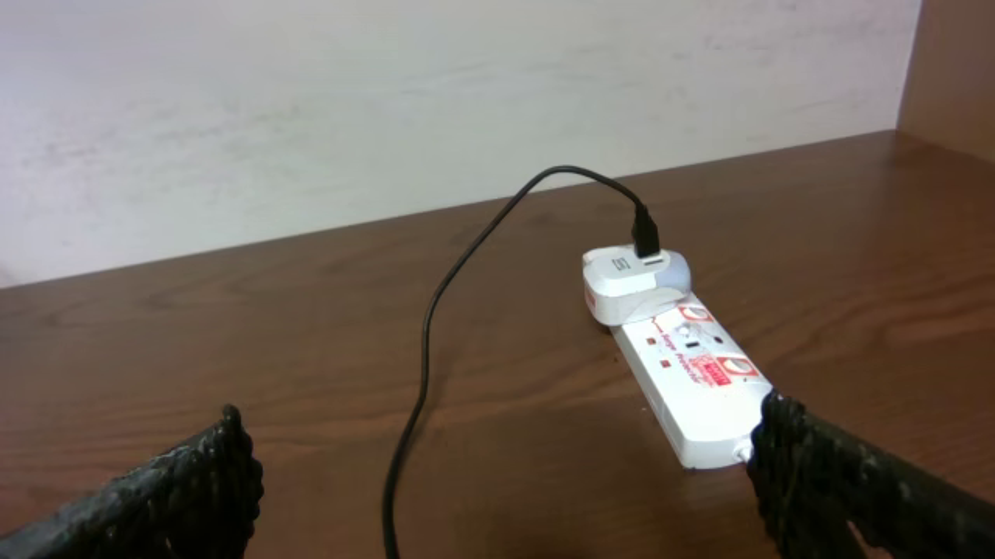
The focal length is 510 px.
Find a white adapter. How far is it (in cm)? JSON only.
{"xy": [633, 286], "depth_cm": 32.9}
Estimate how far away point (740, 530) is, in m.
0.237
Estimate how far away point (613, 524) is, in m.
0.250
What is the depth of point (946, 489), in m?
0.061
